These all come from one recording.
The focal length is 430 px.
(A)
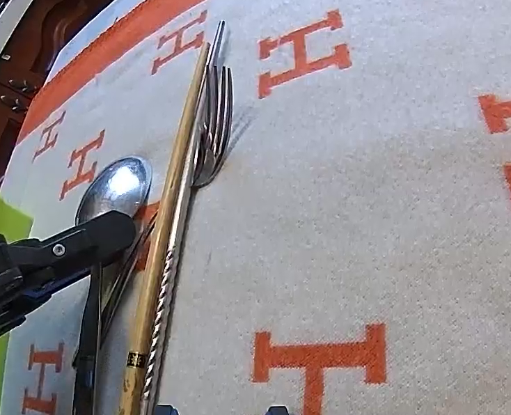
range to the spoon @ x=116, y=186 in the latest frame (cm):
22.7
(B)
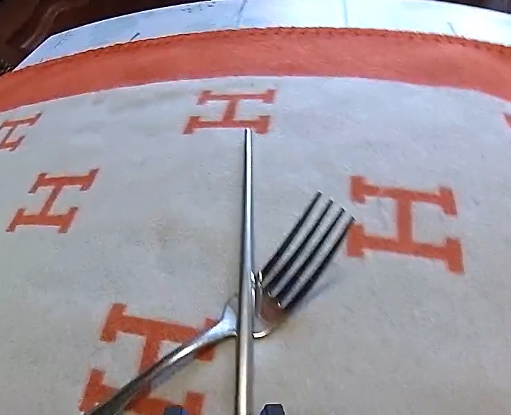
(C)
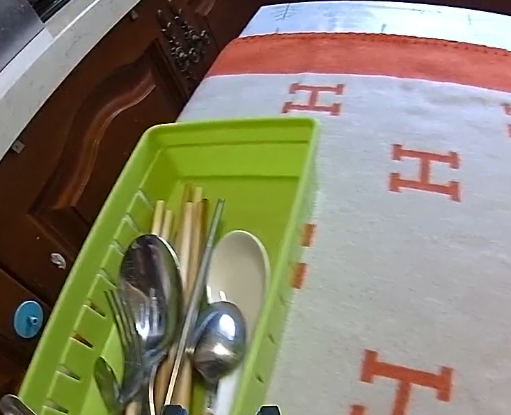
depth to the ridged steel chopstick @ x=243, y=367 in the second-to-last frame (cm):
13.1
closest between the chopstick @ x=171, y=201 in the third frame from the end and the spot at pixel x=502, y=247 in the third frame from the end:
spot at pixel x=502, y=247 in the third frame from the end
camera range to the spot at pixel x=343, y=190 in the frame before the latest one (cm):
18.1
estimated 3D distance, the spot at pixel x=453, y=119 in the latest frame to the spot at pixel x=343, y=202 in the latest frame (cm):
11.7
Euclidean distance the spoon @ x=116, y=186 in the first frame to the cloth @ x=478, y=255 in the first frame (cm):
18.4
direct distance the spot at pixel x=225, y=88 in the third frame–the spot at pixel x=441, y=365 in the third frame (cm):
29.4
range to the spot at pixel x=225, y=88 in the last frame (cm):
38.2
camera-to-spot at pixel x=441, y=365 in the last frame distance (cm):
18.4
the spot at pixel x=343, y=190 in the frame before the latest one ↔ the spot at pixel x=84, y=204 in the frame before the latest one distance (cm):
12.5
